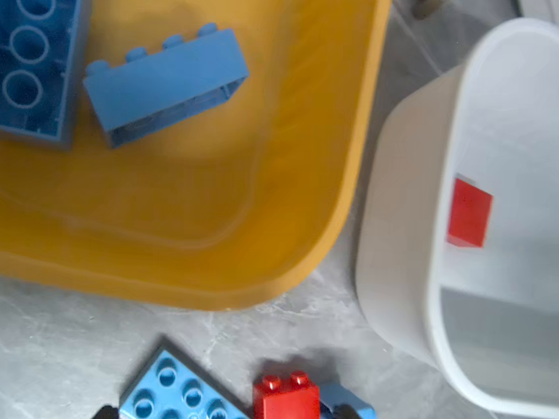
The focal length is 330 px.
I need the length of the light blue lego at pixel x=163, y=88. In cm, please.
About 6.4 centimeters.
